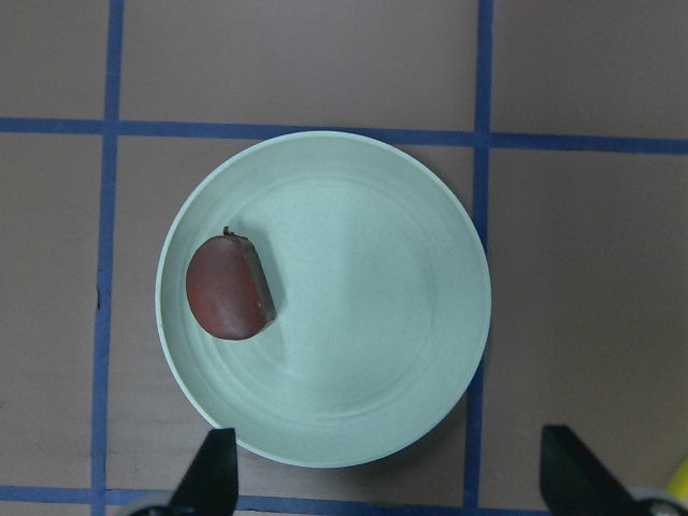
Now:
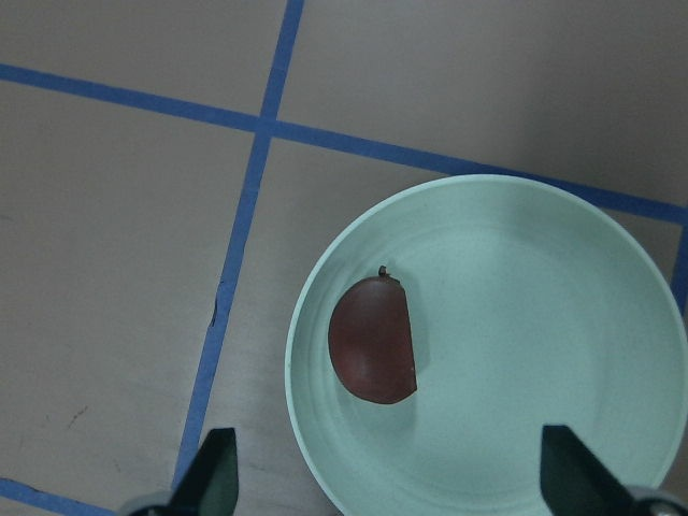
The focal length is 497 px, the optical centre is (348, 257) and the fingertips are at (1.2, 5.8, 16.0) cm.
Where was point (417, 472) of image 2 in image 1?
[295, 395]
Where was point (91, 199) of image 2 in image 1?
out of view
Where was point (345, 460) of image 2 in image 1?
[231, 398]
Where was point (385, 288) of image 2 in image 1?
[228, 244]
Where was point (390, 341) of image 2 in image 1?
[235, 286]
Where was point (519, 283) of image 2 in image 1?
[350, 220]
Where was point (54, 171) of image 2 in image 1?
out of view
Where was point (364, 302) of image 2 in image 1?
[210, 259]
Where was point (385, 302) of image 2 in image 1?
[226, 255]
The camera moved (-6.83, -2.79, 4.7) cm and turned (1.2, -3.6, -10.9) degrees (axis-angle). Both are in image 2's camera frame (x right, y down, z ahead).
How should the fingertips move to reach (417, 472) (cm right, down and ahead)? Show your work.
In image 1: (295, 395)
Lens distortion: small
Without the rotation = (295, 395) rotated by (-1.2, 3.6, 10.9) degrees = (300, 396)
Disparity in x = 300 − 417 = -117 px
Pixels from centre = 300 − 348 = -48 px
Depth = (focal length × move right − pixels from centre × move ahead) / disparity = (497 × (-6.83) − (-48) × 4.7) / (-117) = (-3394.51 − (-225.6)) / (-117) = -3168.91 / (-117) = 27.1 cm
Right of the camera = (x − centre x) × depth / focal length = (417 − 348) × 27.1 / 497 = 3.8 cm
Down from the camera = (y − centre y) × depth / focal length = (472 − 257) × 27.1 / 497 = 11.7 cm
From the fingertips = (right, down, depth) − fingertips = (3.8, 11.7, 27.1) − (1.2, 5.8, 16.0) = (2.6, 5.9, 11.1) cm
Between the fingers? no
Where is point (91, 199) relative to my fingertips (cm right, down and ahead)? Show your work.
In image 1: out of view, so can't triangulate
Estimated depth ≈ 29.2 cm
Right of the camera = (x − centre x) × depth / focal length = (91 − 348) × 29.2 / 497 = -15.1 cm
Down from the camera = (y − centre y) × depth / focal length = (199 − 257) × 29.2 / 497 = -3.4 cm
From the fingertips = (right, down, depth) − fingertips = (-15.1, -3.4, 29.2) − (1.2, 5.8, 16.0) = (-16.3, -9.2, 13.2) cm
Between the fingers? no
